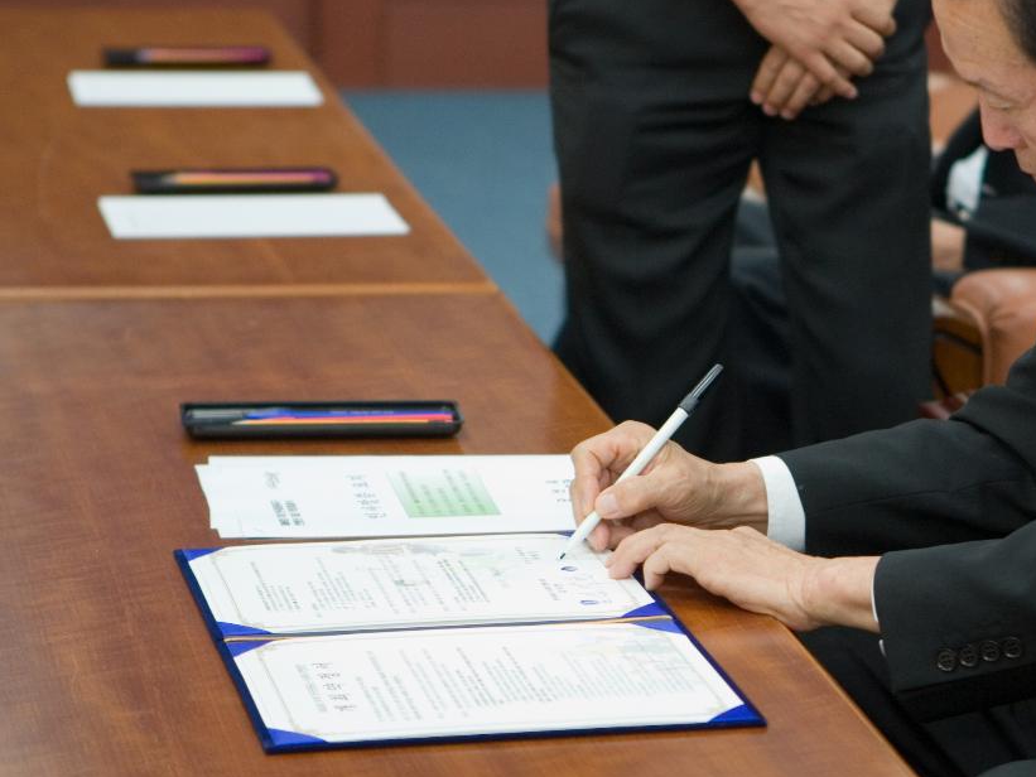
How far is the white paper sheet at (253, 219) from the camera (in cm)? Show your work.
Endpoints: (102, 217), (400, 215)
Real span ~ 29.2 cm
Apparent span = sqrt((400 - 102)**2 + (217 - 215)**2) = 298 px
Focal length ~ 4440 px
Depth = focal length * real span / apparent span = 4440 * 29.2 / 298 = 435.1 cm
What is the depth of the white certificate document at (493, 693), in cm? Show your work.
Endpoints: (242, 696), (721, 670)
Real span ~ 36.3 cm
Apparent span = sqrt((721 - 242)**2 + (696 - 670)**2) = 480 px
Depth = focal length * real span / apparent span = 4440 * 36.3 / 480 = 335.8 cm
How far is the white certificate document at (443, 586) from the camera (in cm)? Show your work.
Endpoints: (202, 603), (636, 580)
Real span ~ 34.2 cm
Apparent span = sqrt((636 - 202)**2 + (603 - 580)**2) = 435 px
Depth = focal length * real span / apparent span = 4440 * 34.2 / 435 = 349.1 cm
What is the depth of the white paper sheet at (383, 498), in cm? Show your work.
Endpoints: (204, 496), (570, 496)
Real span ~ 29.9 cm
Apparent span = 570 - 204 = 366 px
Depth = focal length * real span / apparent span = 4440 * 29.9 / 366 = 362.7 cm
